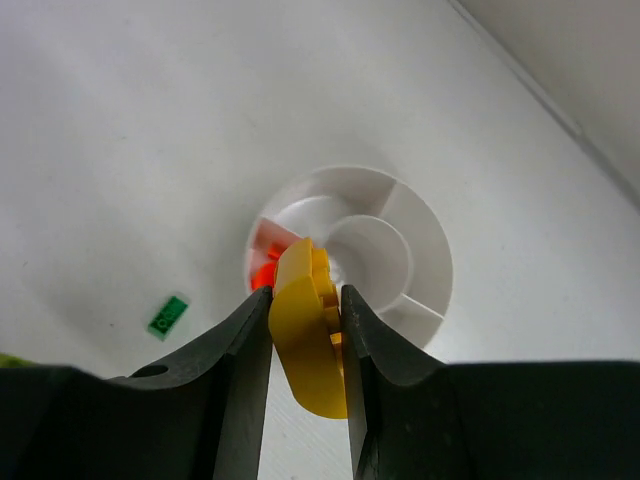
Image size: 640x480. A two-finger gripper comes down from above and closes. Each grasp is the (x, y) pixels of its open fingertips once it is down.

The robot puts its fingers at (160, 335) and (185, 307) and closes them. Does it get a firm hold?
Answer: No

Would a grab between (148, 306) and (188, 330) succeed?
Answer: Yes

